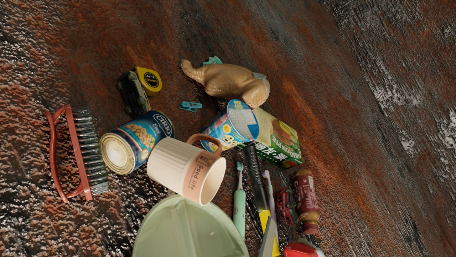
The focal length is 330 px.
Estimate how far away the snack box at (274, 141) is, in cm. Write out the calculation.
Opposite edges: (253, 109), (302, 163)
Actual size across the line of sight ~ 19.6 cm
Size in pixels = sqrt((302 - 253)**2 + (163 - 109)**2) = 73 px
Depth = focal length * actual size / size in pixels = 330 * 19.6 / 73 = 88.6 cm
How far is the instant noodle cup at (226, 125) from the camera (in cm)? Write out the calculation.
Opposite edges: (200, 140), (257, 121)
Actual size across the line of sight ~ 13.3 cm
Size in pixels = sqrt((257 - 200)**2 + (140 - 121)**2) = 60 px
Depth = focal length * actual size / size in pixels = 330 * 13.3 / 60 = 73.2 cm
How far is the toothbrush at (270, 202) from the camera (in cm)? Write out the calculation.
Opposite edges: (264, 170), (278, 243)
Actual size across the line of sight ~ 18.2 cm
Size in pixels = sqrt((278 - 264)**2 + (243 - 170)**2) = 74 px
Depth = focal length * actual size / size in pixels = 330 * 18.2 / 74 = 81.2 cm
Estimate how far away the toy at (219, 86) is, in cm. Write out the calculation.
Opposite edges: (180, 64), (269, 92)
Actual size across the line of sight ~ 23.0 cm
Size in pixels = sqrt((269 - 180)**2 + (92 - 64)**2) = 93 px
Depth = focal length * actual size / size in pixels = 330 * 23.0 / 93 = 81.6 cm
